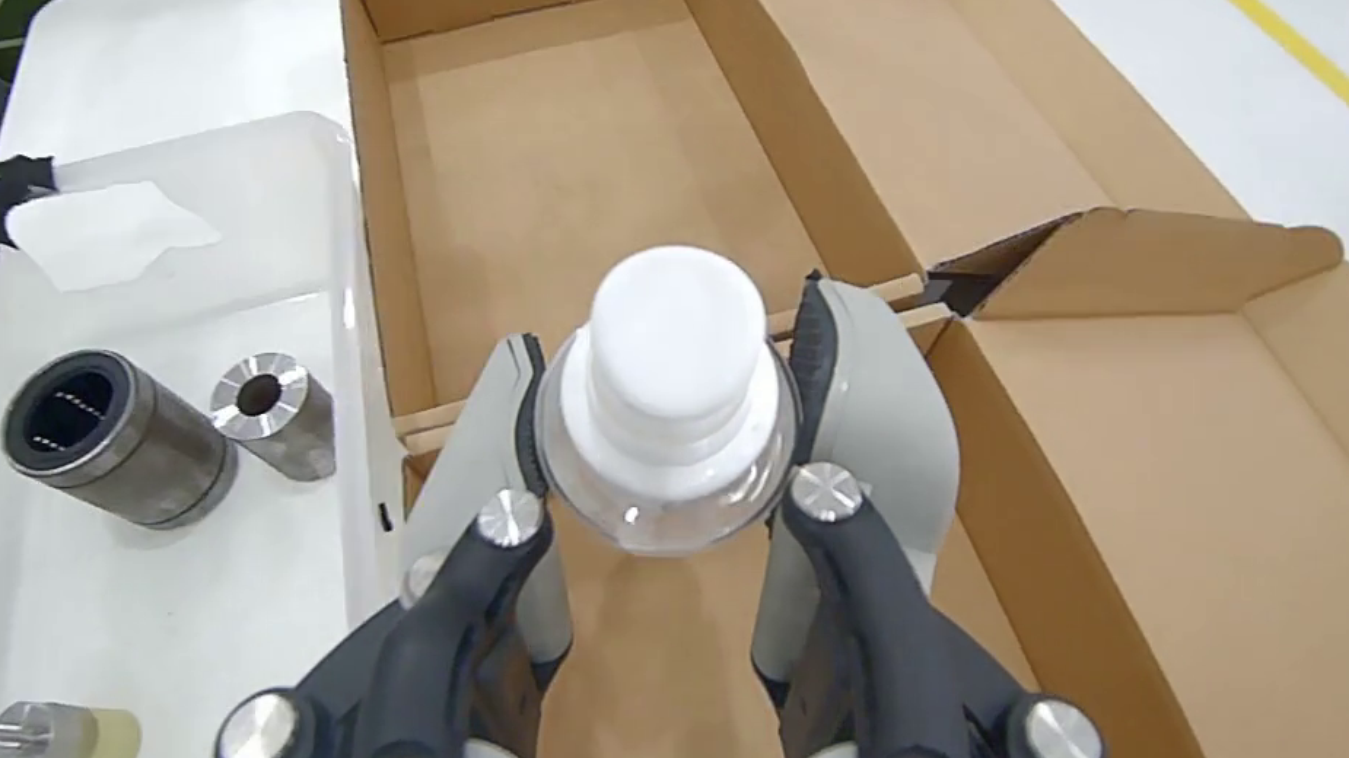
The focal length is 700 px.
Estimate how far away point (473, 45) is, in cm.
44.5
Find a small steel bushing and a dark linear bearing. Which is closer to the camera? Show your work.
Small steel bushing: at (274, 416), depth ≈ 26.6 cm
Dark linear bearing: at (115, 440), depth ≈ 24.1 cm
Depths: 24.1 < 26.6
Closer to the camera: dark linear bearing
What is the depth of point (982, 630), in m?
0.272
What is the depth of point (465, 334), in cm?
33.9
